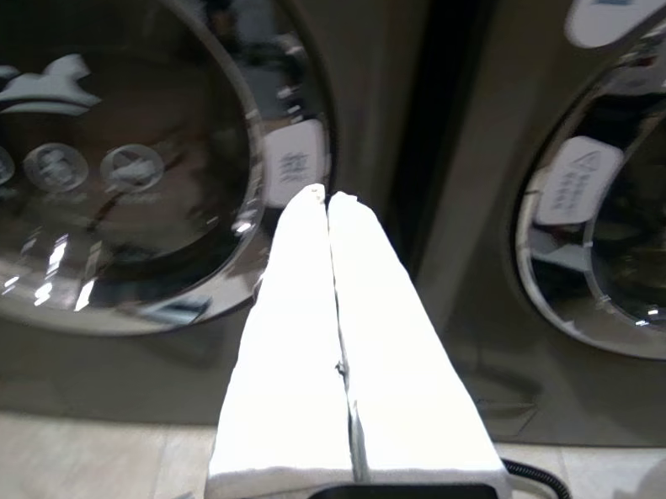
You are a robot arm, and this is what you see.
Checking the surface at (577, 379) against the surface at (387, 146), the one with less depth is the surface at (387, 146).
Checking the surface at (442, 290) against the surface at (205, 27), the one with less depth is the surface at (205, 27).
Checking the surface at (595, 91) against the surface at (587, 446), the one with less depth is the surface at (595, 91).
